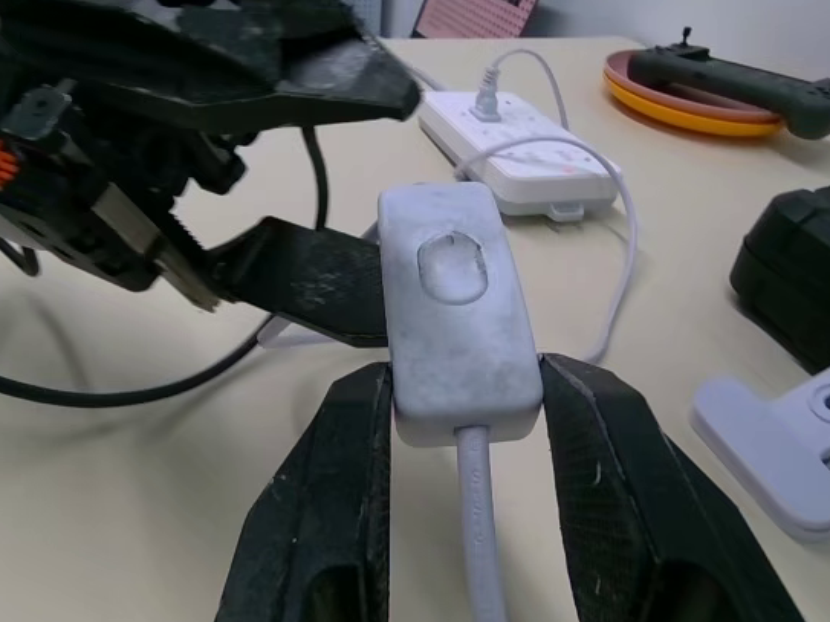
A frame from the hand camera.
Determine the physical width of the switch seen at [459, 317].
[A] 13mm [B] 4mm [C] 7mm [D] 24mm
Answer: D
